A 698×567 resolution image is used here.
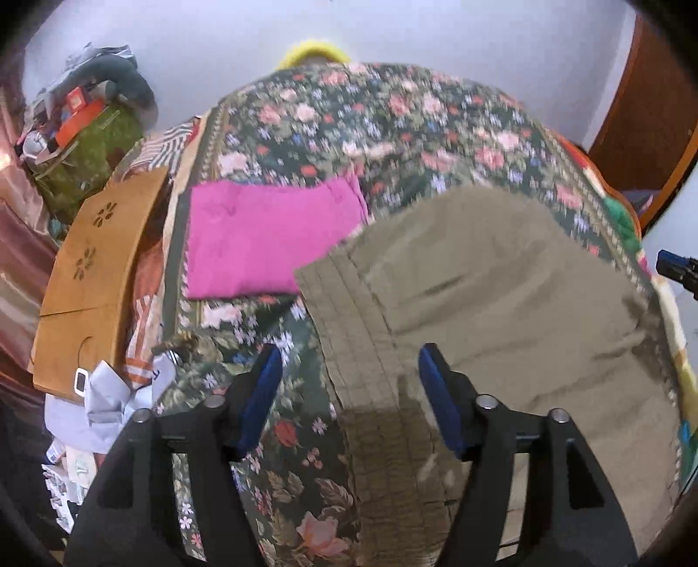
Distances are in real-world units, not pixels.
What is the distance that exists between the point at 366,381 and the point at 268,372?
0.291 ft

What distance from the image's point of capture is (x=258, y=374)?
0.291ft

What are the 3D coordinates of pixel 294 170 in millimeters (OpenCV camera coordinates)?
(-90, -181, 402)

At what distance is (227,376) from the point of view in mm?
240

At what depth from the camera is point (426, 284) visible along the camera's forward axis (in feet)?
0.662

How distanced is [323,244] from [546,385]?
28.3 cm

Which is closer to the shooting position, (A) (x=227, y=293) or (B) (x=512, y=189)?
(A) (x=227, y=293)

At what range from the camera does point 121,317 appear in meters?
0.302

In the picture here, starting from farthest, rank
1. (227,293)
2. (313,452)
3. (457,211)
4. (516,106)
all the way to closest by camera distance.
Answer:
(516,106) > (227,293) > (457,211) > (313,452)

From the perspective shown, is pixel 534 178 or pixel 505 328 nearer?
pixel 505 328

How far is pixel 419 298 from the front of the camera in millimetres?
197

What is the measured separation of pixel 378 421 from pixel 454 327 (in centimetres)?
8.4

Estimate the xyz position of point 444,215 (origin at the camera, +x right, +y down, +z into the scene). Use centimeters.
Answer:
(8.8, -6.2, 23.2)

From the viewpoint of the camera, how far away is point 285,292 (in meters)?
0.307

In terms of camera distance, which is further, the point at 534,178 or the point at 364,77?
the point at 364,77

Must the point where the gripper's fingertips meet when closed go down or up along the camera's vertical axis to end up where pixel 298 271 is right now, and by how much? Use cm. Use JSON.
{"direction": "up", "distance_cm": 4.4}

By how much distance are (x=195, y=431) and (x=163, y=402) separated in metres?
0.219

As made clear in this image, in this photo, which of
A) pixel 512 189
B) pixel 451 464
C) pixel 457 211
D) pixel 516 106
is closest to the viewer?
pixel 451 464

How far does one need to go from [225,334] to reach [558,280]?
0.328 m

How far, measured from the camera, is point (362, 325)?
0.632ft

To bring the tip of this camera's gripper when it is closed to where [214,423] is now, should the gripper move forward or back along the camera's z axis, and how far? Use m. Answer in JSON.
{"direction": "back", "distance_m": 0.068}

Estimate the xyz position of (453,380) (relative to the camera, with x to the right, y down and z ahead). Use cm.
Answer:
(3.6, 3.4, 8.4)

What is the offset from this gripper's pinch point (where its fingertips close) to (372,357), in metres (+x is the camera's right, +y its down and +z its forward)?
(0.016, 0.016, 0.046)

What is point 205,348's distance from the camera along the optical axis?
235 mm

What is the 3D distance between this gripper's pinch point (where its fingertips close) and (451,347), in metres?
0.081

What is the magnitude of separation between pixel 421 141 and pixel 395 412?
401 millimetres

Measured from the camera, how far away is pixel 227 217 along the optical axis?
319mm
